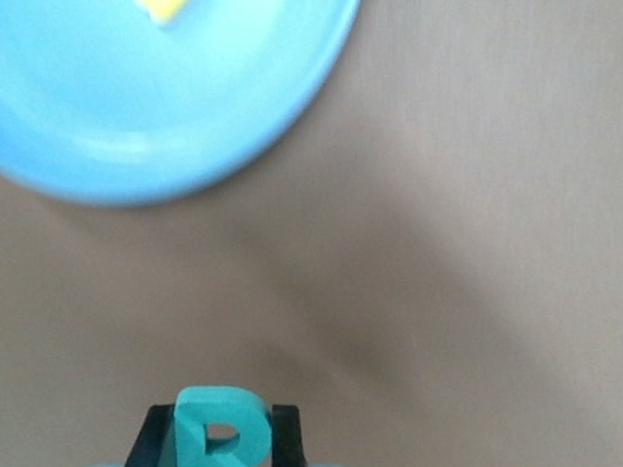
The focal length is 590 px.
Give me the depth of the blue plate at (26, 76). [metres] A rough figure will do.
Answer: Maybe 0.23 m.
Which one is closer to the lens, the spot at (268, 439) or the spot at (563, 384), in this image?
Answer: That's the spot at (268, 439).
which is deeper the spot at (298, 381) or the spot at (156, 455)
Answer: I'd go with the spot at (298, 381).
